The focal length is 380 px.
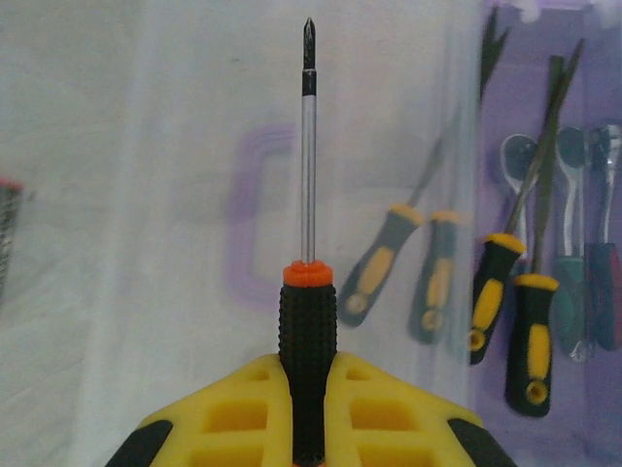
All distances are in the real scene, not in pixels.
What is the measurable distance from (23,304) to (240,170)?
6.80 inches

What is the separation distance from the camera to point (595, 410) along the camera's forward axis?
24.3 centimetres

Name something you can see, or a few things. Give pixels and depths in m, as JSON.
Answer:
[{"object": "screwdriver", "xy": [309, 321], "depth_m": 0.085}]

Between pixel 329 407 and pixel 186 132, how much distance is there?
0.245m

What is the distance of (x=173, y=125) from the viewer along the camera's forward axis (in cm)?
27.1

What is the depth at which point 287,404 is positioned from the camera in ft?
0.224

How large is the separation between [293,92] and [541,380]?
0.227 meters

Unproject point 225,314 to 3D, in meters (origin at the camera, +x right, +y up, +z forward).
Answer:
(-0.053, -0.053, 0.254)

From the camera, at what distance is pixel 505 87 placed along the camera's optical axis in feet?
0.891

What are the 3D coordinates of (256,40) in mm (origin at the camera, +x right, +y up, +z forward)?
(-36, 143, 279)

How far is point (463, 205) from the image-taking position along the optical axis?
26.1 centimetres

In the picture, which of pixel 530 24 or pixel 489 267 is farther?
pixel 530 24

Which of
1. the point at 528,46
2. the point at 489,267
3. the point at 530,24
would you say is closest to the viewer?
the point at 489,267

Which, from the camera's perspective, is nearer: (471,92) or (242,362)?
(242,362)

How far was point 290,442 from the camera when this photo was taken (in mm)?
59

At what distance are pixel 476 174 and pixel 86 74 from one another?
28.9cm

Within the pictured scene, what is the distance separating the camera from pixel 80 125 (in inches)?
10.69

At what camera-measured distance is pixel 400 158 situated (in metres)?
0.266
